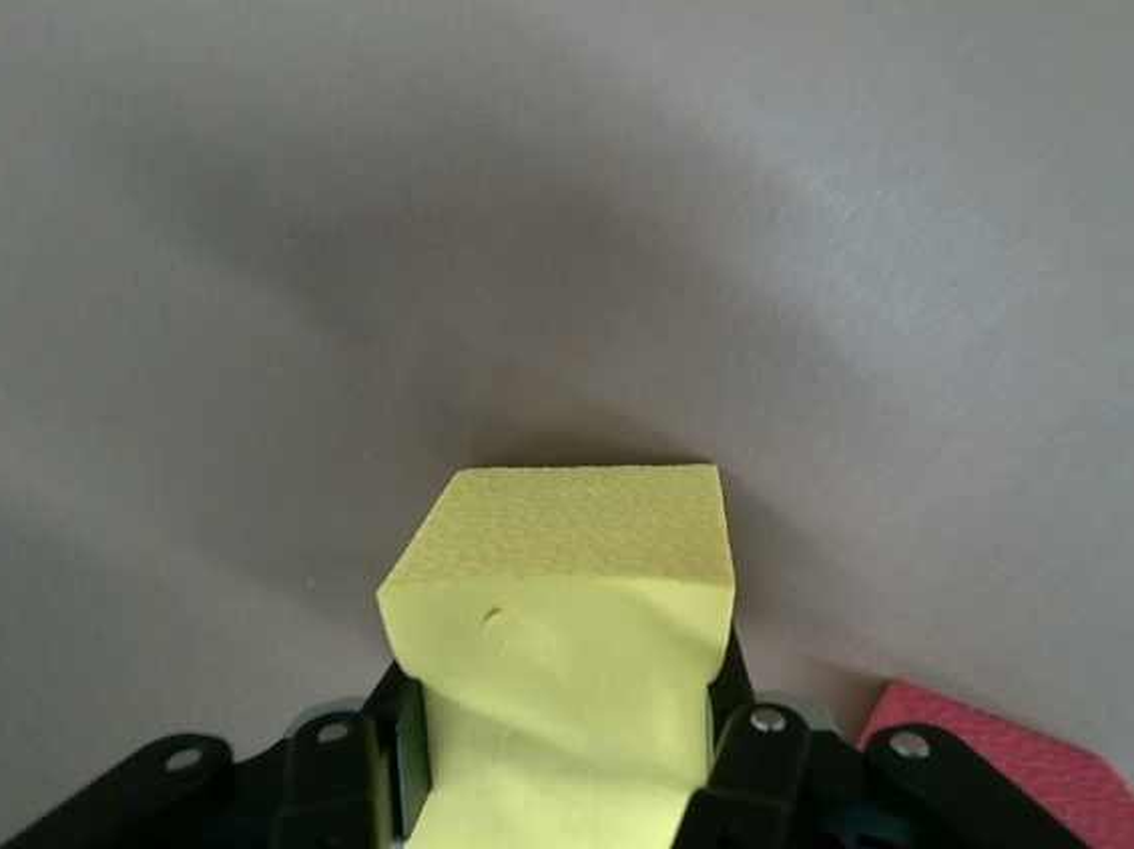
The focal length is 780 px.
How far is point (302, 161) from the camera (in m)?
0.17
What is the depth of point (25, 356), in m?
0.18
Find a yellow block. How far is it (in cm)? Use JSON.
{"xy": [554, 603], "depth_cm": 12.7}
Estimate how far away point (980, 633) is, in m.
0.19
